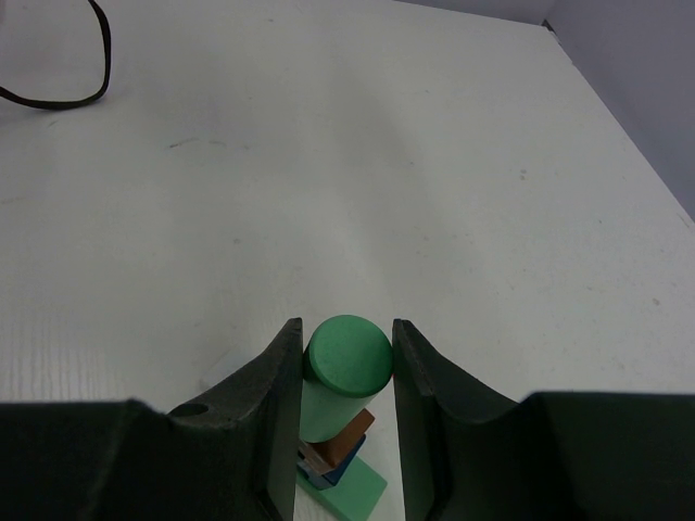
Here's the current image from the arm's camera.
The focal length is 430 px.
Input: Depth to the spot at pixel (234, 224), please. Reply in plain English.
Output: In this image, the depth of the spot at pixel (234, 224) is roughly 12.3 in.
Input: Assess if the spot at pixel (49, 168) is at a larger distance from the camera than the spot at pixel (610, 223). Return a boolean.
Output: false
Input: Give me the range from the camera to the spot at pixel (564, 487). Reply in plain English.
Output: The distance from the camera to the spot at pixel (564, 487) is 1.3 in.
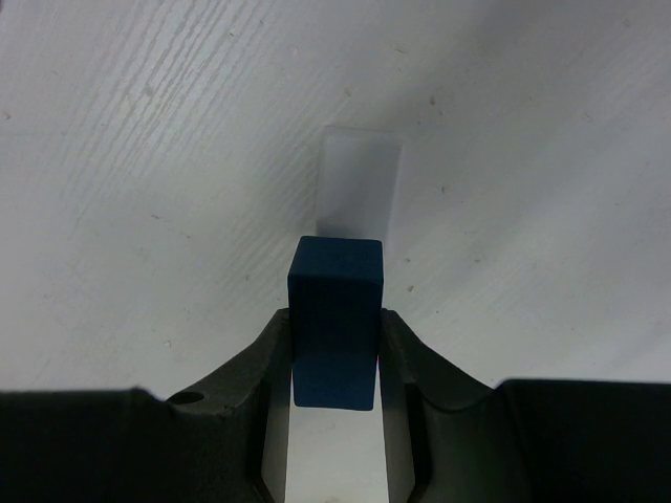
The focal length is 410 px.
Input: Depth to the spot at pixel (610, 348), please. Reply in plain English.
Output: In this image, the depth of the spot at pixel (610, 348) is roughly 8.4 in.
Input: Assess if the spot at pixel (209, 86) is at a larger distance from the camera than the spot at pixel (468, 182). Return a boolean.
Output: false
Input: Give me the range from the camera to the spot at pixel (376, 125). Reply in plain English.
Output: The distance from the camera to the spot at pixel (376, 125) is 6.2 in.
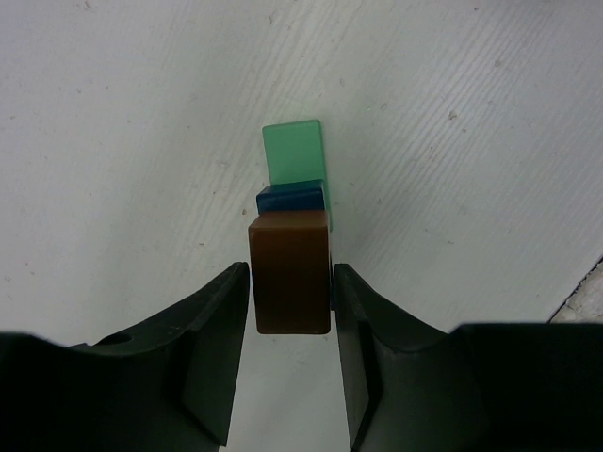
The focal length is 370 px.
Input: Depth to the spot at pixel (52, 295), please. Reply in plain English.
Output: In this image, the depth of the spot at pixel (52, 295) is roughly 9.2 in.
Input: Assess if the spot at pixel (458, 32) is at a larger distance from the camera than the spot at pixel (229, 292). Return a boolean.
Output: true
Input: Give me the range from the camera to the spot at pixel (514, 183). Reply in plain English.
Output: The distance from the camera to the spot at pixel (514, 183) is 7.8 in.
